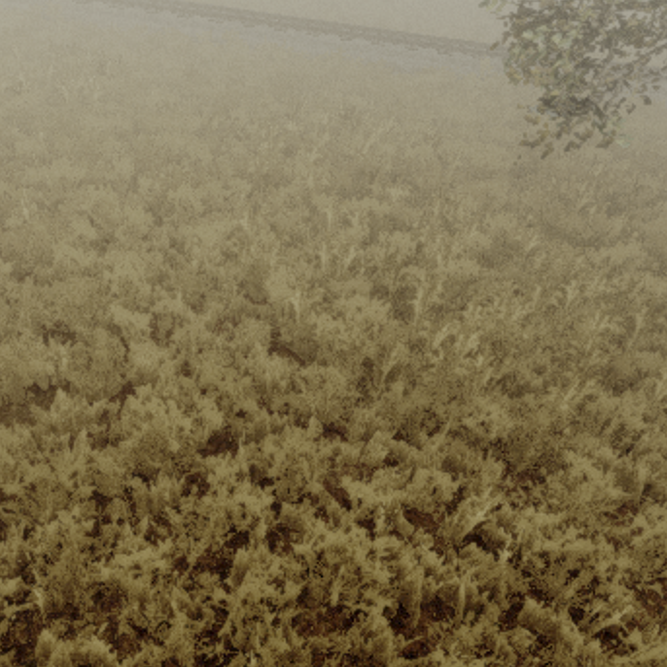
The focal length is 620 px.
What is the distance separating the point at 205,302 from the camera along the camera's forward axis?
7669 mm

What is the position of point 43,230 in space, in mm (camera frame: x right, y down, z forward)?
(-3532, -1239, 7316)

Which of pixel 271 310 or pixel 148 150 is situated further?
pixel 148 150

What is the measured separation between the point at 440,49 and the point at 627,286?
15879mm

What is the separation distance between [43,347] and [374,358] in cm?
329

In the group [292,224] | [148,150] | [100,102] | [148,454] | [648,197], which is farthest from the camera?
[100,102]

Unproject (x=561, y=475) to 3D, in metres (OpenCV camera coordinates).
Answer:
(1.97, 1.28, 5.69)

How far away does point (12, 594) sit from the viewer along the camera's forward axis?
12.8ft

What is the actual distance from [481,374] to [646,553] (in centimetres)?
209

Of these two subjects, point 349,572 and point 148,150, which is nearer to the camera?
point 349,572

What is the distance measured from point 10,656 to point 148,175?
827 centimetres

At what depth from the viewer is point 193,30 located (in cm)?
2054

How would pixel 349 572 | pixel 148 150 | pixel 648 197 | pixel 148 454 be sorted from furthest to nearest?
pixel 648 197 → pixel 148 150 → pixel 148 454 → pixel 349 572

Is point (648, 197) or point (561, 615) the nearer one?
point (561, 615)

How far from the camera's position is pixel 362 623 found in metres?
4.25

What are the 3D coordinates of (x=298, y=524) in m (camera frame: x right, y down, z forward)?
(-0.30, 1.57, 4.95)

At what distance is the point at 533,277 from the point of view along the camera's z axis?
8736mm

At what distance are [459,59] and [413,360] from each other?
699 inches

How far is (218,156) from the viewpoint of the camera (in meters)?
12.2

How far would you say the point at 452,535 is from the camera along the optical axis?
5.16 metres

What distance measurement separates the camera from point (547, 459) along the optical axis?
5919mm

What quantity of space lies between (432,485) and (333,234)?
5185mm

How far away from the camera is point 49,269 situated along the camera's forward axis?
23.2 ft
